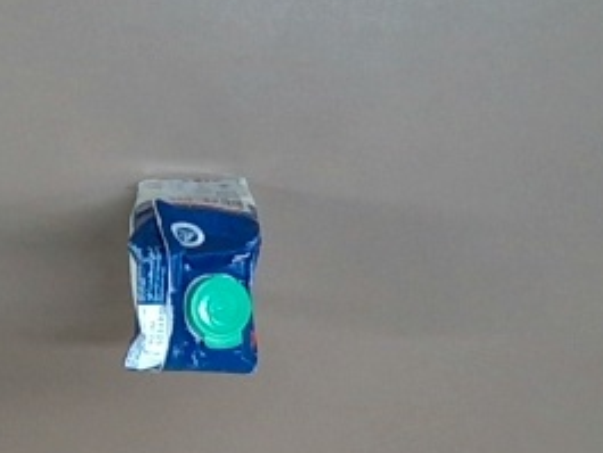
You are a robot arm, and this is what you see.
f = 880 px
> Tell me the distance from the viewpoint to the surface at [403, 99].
62.5 cm.
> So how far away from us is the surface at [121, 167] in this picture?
60.6 cm.
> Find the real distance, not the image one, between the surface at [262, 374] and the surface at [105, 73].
24.2 cm.
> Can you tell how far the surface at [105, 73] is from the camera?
59.4 cm.
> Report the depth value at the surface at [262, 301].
63.5 cm.
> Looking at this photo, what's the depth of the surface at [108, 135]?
60.1 cm.
